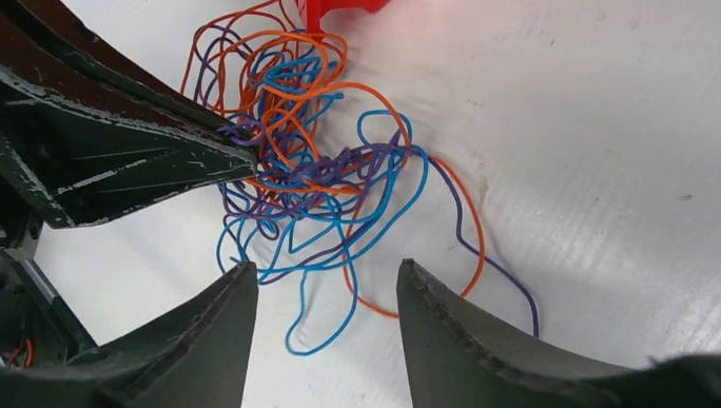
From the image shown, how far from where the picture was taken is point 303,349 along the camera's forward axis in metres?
0.242

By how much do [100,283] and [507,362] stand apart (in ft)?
1.225

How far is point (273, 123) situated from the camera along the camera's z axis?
22.6 centimetres

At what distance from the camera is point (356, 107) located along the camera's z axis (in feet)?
0.778

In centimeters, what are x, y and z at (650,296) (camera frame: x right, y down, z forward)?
(10.2, 3.3, 16.6)

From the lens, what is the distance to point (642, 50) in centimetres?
17.4

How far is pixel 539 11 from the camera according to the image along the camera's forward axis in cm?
19.4

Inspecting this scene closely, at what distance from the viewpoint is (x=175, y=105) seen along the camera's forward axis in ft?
0.589

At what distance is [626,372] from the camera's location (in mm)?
42

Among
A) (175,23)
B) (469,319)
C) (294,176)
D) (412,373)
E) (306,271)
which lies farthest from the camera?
(175,23)

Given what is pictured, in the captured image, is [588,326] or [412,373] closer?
[412,373]

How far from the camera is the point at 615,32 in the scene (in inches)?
7.04

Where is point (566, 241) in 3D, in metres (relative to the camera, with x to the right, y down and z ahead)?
(0.079, 0.015, 0.181)

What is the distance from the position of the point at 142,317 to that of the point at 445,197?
24.4 cm

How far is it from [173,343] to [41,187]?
0.121 metres

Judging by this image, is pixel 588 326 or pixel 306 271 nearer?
pixel 588 326

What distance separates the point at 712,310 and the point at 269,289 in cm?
19.8

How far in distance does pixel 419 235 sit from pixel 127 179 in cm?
13.0

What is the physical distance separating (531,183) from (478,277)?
4.5 cm

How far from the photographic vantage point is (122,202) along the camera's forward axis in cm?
18.4

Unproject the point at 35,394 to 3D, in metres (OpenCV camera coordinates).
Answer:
(-0.030, 0.018, 0.040)

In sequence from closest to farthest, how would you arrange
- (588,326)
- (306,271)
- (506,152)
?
(588,326) < (506,152) < (306,271)

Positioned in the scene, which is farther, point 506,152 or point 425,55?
point 425,55
